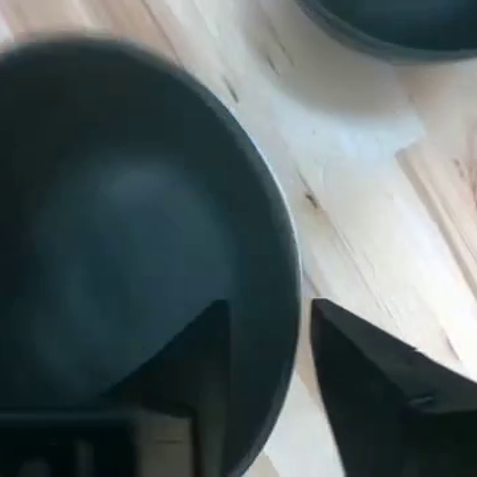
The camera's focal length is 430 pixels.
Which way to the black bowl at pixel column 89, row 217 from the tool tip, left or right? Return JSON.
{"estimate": "left"}
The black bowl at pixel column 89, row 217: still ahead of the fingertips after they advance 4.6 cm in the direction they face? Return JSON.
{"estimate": true}
